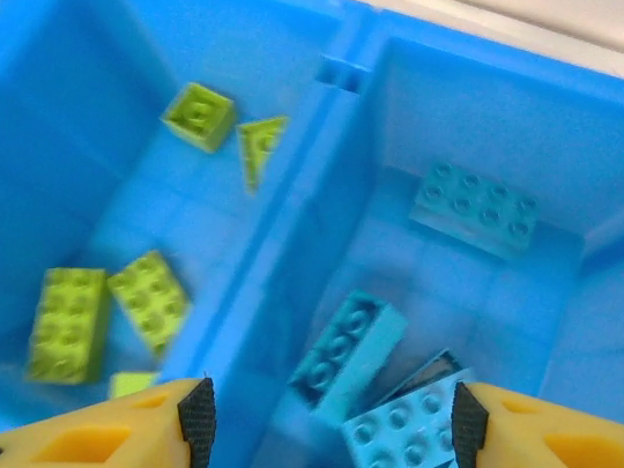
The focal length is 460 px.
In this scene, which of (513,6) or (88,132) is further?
(513,6)

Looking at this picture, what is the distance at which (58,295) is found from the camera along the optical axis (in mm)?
260

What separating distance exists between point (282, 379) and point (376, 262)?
8.4cm

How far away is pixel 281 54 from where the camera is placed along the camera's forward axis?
226 mm

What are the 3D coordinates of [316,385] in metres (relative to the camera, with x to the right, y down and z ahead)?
(0.002, 0.075, 0.223)

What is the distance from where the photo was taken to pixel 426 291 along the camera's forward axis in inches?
10.06

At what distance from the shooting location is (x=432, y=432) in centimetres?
19.4

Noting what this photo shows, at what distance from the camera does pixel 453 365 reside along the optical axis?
0.23 meters

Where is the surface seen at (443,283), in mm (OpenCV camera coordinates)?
(75, 28, 256)

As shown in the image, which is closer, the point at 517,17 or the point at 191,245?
the point at 191,245

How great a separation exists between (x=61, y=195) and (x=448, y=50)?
21.7cm

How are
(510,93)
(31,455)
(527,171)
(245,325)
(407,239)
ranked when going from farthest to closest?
(407,239) > (527,171) > (510,93) > (245,325) > (31,455)

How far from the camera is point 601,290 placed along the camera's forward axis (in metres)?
0.21

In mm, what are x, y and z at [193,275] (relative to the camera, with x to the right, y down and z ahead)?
(-71, 25, 275)

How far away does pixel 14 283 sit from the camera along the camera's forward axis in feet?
0.82

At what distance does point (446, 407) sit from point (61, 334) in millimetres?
207

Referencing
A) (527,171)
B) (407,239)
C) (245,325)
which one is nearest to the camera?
(245,325)

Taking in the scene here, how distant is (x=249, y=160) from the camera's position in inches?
11.23

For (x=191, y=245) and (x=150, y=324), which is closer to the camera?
(x=150, y=324)

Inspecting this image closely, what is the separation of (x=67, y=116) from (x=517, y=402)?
0.820 ft

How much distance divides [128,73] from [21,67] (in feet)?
0.22

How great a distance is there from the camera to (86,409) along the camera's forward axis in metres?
0.08

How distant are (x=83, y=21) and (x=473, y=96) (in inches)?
7.58
